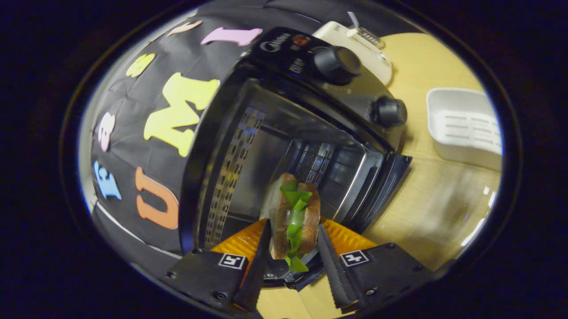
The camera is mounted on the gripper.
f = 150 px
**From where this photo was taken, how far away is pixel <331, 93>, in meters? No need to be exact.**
Roughly 0.09 meters.

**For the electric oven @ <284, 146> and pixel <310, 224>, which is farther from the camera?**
the electric oven @ <284, 146>

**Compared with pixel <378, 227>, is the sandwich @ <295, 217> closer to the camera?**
Yes

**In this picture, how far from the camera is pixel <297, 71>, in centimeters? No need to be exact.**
8 centimeters or so.

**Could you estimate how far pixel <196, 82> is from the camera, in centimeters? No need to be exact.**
Roughly 41 centimeters from the viewpoint.

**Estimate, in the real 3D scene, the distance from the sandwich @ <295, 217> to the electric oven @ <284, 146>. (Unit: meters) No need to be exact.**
Estimated: 0.35 meters.

